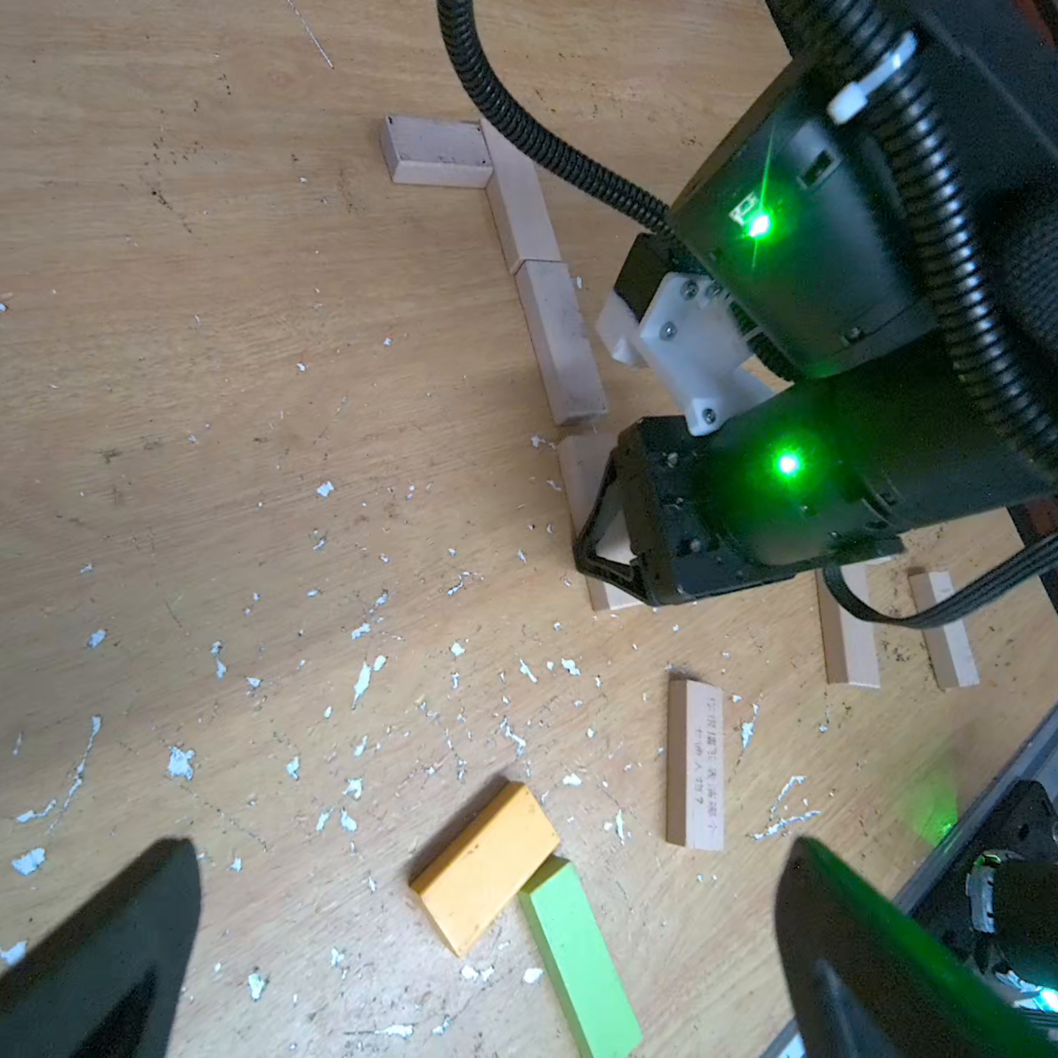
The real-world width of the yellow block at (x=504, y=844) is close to 3.3 cm.
